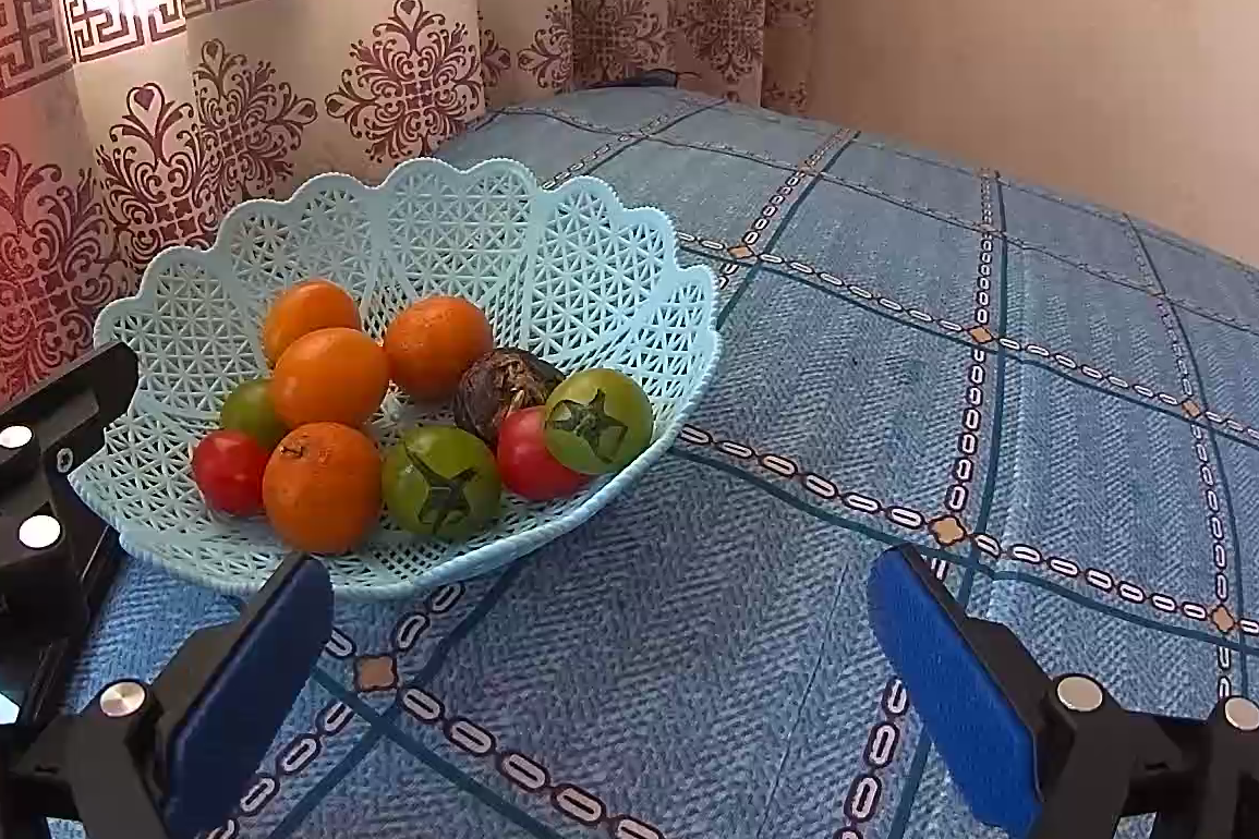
Suppose the small red tomato at <530, 469> is moved to where the green tomato at <252, 414> now sits. Which way does it go in the image, left or right? Answer: Left.
If the camera turned toward the green tomato at <252, 414> and badly overshot, from which edge of the view would the green tomato at <252, 414> leave, right or left? Answer: Right.
